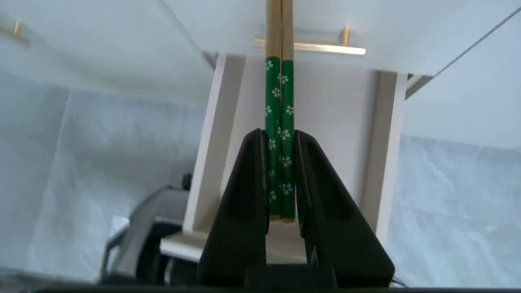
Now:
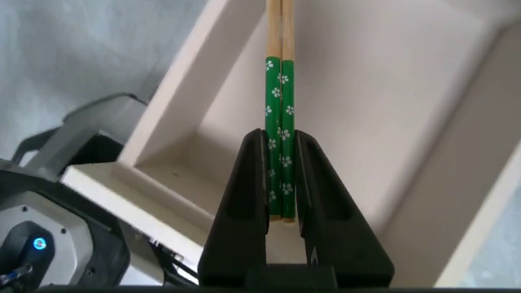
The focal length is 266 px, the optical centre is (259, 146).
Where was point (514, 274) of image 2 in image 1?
[509, 221]
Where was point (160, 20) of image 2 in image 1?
[169, 123]
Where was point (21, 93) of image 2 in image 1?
[87, 209]
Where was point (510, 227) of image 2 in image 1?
[487, 184]
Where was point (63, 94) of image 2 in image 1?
[116, 200]
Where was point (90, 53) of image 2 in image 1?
[127, 163]
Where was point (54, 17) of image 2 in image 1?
[96, 147]
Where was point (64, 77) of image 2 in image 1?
[114, 187]
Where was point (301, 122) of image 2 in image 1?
hidden
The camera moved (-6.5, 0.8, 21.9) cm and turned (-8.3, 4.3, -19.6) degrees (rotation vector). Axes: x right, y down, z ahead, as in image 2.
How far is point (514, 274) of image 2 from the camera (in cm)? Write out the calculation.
Match in image 1: (509, 221)
Lens distortion: small
Corrected for the turn = (509, 221) rotated by (8.3, -4.3, 19.6) degrees = (435, 246)
Disparity in x = 435 - 514 = -79 px
Pixels from centre = 435 - 259 = 176 px
Depth = (focal length · move right - pixels from centre · move ahead) / disparity = (266 · (-6.5) - 176 · 21.9) / (-79) = (-1729 - 3854.4) / (-79) = -5583.4 / (-79) = 70.7 cm
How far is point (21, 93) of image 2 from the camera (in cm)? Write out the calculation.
Match in image 1: (87, 209)
Lens distortion: small
Corrected for the turn = (87, 209) rotated by (8.3, -4.3, 19.6) degrees = (54, 105)
Disparity in x = 54 - 21 = 33 px
Pixels from centre = 54 - 259 = -205 px
Depth = (focal length · move right - pixels from centre · move ahead) / disparity = (266 · (-6.5) - (-205) · 21.9) / 33 = (-1729 - (-4489.5)) / 33 = 2760.5 / 33 = 83.7 cm
